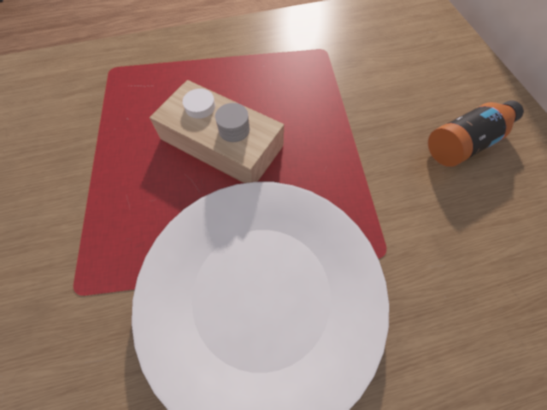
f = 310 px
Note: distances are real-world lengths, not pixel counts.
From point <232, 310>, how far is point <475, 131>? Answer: About 35.3 cm
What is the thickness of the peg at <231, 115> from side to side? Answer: About 3.9 cm
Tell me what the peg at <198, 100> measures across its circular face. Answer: About 3.9 cm
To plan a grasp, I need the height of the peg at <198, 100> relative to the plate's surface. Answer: About 1.2 cm
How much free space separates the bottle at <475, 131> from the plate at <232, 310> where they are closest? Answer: About 16.0 cm
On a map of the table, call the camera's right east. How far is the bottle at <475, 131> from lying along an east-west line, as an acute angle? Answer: About 30 deg
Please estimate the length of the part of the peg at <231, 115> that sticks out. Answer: About 2.6 cm
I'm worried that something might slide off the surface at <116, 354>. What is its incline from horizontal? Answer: About 0 deg
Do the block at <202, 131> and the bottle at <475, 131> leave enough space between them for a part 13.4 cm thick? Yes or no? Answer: Yes
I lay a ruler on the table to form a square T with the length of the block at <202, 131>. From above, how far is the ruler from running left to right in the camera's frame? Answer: About 58 deg
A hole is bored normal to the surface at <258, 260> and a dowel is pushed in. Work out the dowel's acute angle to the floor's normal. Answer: About 0 deg
